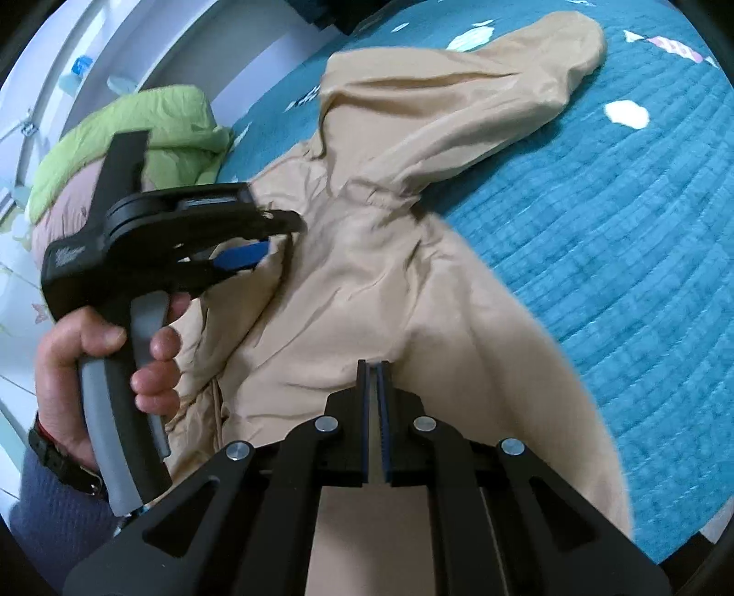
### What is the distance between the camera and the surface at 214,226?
0.13 m

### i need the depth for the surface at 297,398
0.15 m

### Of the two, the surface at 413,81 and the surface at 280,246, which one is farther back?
the surface at 280,246

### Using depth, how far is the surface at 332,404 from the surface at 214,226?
0.11 m

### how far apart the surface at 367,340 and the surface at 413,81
0.18 m

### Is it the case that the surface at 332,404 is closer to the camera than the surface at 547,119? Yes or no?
yes

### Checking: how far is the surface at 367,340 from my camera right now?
0.14 m

